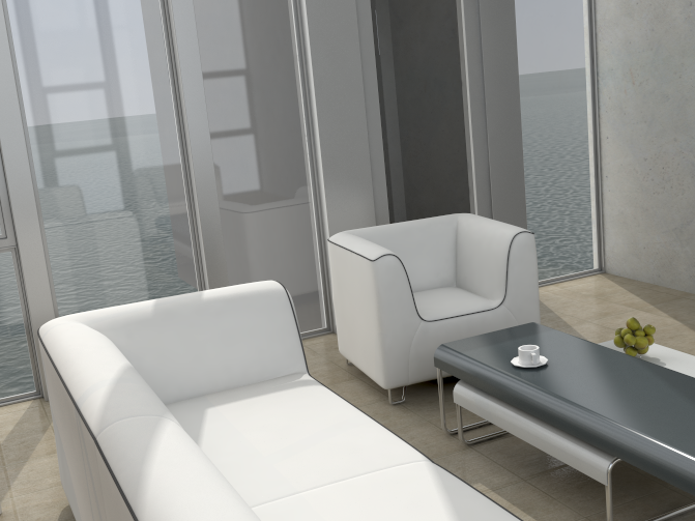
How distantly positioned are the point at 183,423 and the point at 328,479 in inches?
29.0

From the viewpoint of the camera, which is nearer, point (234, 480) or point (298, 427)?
point (234, 480)

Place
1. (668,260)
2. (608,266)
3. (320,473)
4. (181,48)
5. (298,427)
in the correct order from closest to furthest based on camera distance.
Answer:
(320,473) → (298,427) → (181,48) → (668,260) → (608,266)

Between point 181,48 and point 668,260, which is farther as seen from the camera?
point 668,260

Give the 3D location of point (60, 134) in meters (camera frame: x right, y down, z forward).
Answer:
(-1.44, -0.63, 4.64)

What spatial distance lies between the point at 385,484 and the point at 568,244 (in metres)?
3.86

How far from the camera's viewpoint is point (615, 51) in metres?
5.72

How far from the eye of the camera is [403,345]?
4088mm

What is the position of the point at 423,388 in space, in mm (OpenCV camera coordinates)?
(357, 606, 4326)

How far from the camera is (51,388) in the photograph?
3.16m

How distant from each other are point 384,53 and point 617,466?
9.21 ft

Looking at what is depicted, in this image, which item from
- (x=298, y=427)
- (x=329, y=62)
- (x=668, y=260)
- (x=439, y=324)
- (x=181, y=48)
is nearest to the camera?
(x=298, y=427)

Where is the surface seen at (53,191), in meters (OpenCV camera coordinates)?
(-1.48, -0.35, 4.66)

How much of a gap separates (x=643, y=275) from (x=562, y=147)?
967 millimetres

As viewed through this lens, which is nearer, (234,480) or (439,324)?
(234,480)

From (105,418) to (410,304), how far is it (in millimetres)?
1983

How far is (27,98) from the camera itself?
14.9ft

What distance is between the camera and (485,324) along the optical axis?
422 cm

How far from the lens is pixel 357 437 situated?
2853 mm

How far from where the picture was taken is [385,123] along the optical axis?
17.3 feet

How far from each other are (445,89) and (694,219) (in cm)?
165

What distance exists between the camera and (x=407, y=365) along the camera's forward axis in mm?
4113

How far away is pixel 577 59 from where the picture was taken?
5873 millimetres
